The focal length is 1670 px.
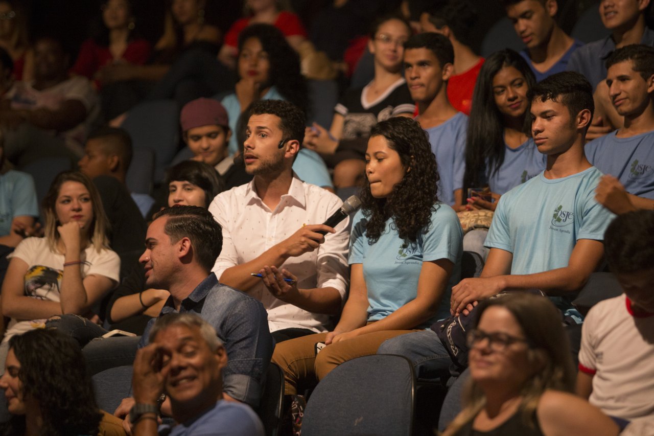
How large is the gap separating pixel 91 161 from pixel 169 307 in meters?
4.78

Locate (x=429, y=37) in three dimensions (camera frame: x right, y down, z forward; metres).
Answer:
(0.57, -1.00, 9.18)

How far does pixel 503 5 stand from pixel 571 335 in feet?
23.0

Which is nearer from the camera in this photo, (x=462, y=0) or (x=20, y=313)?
(x=20, y=313)

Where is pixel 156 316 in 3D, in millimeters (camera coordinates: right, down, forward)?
(-793, 457, 7727)

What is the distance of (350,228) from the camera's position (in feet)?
26.0

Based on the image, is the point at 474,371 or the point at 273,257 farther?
the point at 273,257

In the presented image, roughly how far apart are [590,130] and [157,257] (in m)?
3.09

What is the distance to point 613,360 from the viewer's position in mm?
4711

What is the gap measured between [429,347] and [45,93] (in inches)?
298

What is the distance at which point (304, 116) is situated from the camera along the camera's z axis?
8.16 metres

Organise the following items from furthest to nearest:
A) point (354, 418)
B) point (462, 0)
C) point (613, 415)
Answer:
1. point (462, 0)
2. point (354, 418)
3. point (613, 415)

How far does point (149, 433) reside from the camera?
15.3 feet

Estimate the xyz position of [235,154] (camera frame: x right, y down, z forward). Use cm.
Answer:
(-56, -39, 1024)

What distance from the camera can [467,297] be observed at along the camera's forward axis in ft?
19.3

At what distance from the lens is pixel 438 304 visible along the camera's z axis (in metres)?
6.62

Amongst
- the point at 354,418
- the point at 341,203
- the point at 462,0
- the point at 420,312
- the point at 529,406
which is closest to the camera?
the point at 529,406

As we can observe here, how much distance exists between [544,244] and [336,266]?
132 centimetres

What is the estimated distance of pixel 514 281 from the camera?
5949 millimetres

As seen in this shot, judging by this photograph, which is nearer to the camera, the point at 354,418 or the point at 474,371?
the point at 474,371

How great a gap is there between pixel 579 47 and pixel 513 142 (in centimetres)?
122

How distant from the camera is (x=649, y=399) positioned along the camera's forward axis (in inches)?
179

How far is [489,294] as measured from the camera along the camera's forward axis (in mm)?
5887
